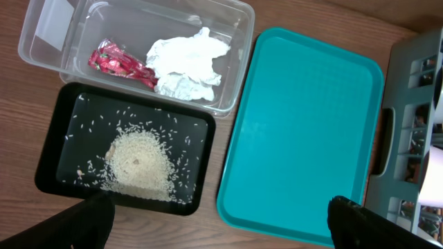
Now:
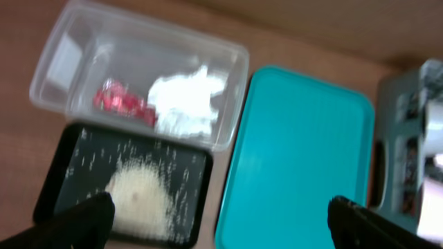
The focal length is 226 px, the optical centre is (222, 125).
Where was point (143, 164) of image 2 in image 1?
[144, 131]
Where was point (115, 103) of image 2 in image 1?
[112, 65]
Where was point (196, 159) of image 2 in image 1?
[198, 125]
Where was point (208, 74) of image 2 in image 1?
[210, 36]
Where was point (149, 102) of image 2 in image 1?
[148, 66]
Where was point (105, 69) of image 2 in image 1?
[100, 29]
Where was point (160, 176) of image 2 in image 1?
[161, 143]
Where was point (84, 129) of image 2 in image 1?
[81, 93]
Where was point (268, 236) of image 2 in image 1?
[269, 202]
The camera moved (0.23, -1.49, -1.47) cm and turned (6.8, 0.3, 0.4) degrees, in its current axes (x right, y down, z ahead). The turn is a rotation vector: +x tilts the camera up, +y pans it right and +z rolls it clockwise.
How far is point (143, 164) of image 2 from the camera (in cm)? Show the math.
Match in image 1: (144, 131)
Lens distortion: small
Without the rotation = (144, 131) rotated by (-6.8, -0.3, -0.4) degrees = (142, 159)
Shift in y = 159 - 164 = -5 px, too small to triangulate
Depth ≈ 43.3 cm
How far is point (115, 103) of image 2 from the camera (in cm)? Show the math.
Match in image 1: (112, 65)
Lens distortion: small
Without the rotation = (112, 65) rotated by (-6.8, -0.3, -0.4) degrees = (113, 94)
Shift in y = 94 - 103 = -9 px, too small to triangulate
Depth ≈ 42.6 cm
